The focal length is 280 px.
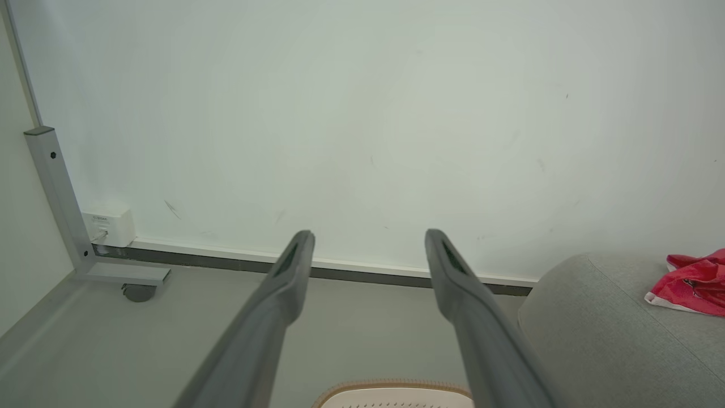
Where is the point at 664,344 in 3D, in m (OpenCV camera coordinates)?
(0.428, 0.207, 0.359)

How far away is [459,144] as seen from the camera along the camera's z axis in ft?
2.03

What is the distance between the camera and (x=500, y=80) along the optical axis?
0.56m

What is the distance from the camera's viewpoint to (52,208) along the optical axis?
46.3cm

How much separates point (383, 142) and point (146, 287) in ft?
1.93

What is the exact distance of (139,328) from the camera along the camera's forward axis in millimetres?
530

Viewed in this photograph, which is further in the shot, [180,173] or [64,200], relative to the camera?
[180,173]

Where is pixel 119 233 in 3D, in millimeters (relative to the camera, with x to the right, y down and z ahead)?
(-535, 81, 600)

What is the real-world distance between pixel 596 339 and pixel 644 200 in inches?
21.90

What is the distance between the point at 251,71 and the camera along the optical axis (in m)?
0.52

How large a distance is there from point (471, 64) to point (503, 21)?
9.3cm

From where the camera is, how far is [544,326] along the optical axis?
1.773ft

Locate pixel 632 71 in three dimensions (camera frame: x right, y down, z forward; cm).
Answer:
(59.5, -27.5, 56.9)

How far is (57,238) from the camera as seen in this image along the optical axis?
480 mm

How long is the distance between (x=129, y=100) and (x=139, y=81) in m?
0.04

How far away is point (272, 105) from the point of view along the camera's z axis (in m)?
0.55

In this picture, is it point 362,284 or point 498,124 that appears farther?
point 362,284

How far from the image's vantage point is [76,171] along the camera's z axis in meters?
0.57

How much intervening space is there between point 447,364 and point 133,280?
68.3 centimetres

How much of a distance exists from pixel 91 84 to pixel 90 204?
0.870ft
